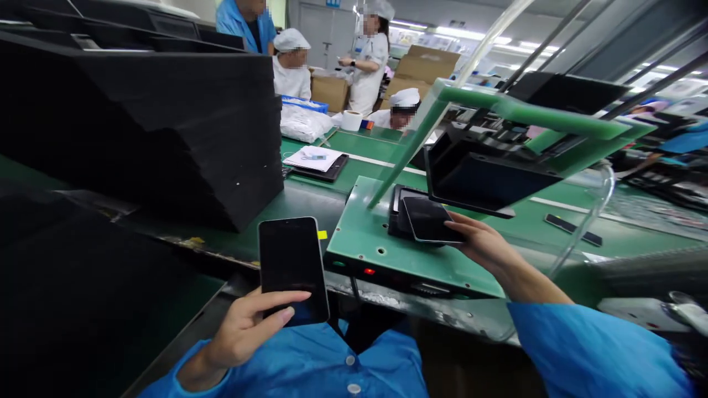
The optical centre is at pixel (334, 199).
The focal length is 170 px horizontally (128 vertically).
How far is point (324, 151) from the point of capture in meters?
0.734

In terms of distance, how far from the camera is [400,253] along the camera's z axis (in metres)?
0.310

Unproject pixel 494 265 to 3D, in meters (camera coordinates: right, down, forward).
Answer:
(0.227, 0.125, 0.245)

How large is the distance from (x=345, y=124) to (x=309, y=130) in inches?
15.38

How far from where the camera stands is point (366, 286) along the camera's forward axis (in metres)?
0.361

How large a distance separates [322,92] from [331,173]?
1562mm

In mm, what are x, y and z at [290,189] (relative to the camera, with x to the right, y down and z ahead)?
(-145, -41, 553)

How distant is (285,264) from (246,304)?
0.207 feet

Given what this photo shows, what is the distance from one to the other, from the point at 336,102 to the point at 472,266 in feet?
6.686

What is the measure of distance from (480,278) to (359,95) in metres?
2.220

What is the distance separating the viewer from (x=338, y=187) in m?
0.602

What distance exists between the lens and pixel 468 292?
0.307 metres

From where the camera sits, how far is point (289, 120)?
0.771 metres

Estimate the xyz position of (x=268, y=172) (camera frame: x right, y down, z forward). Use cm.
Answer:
(-15.8, -8.4, 40.5)

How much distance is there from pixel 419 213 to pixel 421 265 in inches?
5.04

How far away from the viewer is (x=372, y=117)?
136.9 cm

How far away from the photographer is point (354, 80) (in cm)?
175.0

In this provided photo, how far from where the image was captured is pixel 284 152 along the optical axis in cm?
70.6
